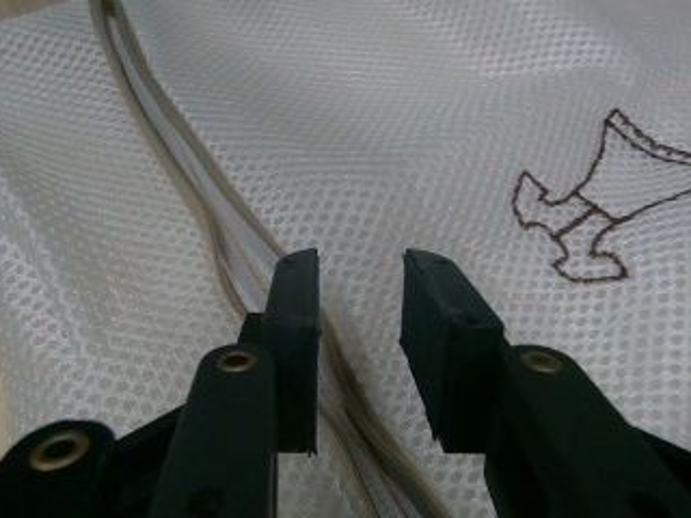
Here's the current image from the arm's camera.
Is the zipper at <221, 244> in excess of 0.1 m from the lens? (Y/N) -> Y
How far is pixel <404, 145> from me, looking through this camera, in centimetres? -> Approximately 15.9 cm.
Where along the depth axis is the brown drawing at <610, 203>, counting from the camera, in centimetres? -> Roughly 16.1 cm.
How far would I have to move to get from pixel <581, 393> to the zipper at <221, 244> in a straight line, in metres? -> The distance is about 0.107 m.
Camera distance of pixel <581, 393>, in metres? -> Maybe 0.065 m.
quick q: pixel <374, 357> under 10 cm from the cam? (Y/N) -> N
